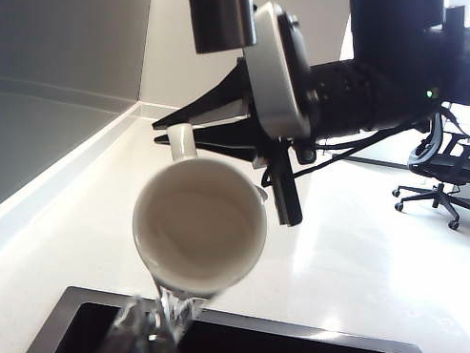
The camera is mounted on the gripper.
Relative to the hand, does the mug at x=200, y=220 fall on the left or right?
right
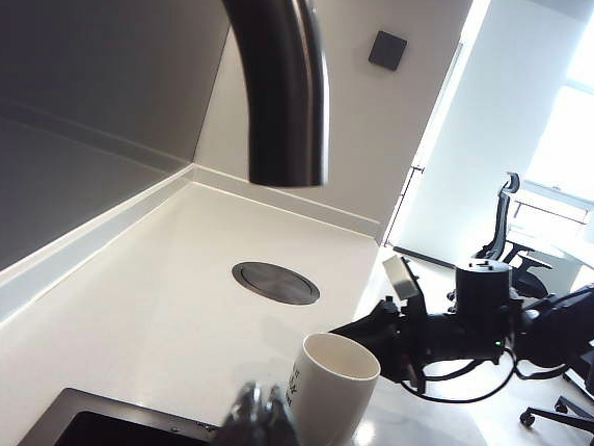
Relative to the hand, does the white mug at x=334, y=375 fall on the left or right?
right
